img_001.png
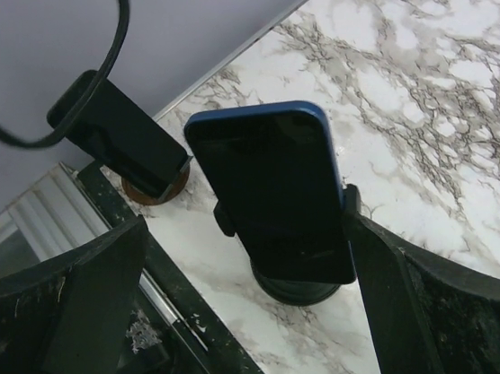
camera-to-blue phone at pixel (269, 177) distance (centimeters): 17.8
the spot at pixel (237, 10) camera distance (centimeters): 52.7
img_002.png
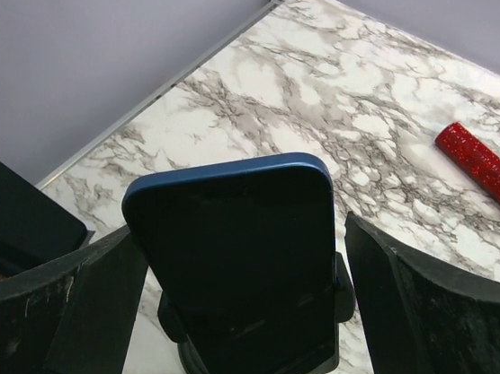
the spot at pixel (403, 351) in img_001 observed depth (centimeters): 9.1
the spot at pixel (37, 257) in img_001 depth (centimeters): 45.8
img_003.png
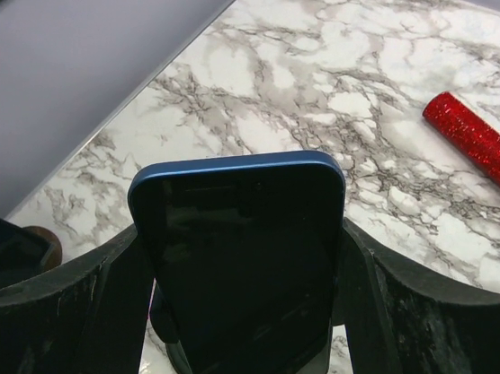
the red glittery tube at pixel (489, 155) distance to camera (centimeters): 36.6
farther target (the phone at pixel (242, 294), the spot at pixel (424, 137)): spot at pixel (424, 137)
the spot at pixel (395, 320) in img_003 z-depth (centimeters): 7.4
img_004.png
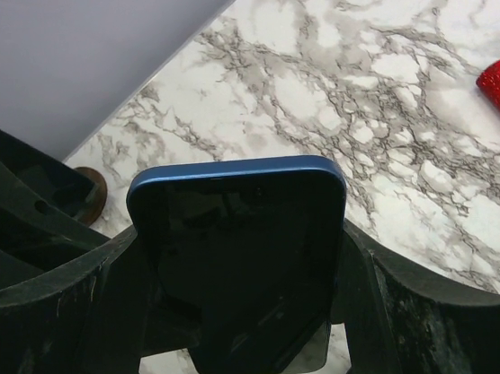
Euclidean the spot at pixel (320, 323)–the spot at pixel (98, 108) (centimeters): 49.6
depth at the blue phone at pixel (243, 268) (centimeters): 13.5
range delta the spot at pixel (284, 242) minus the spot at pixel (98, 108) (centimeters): -41.3
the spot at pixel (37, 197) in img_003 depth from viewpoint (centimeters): 45.7
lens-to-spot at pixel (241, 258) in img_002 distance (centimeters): 13.3
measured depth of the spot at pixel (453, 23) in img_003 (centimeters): 49.3
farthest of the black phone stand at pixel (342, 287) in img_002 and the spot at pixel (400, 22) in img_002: spot at pixel (400, 22) in img_002
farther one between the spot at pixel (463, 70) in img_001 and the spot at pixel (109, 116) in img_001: spot at pixel (463, 70) in img_001
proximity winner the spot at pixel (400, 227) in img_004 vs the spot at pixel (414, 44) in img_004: spot at pixel (400, 227) in img_004
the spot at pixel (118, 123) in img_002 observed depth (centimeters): 48.8
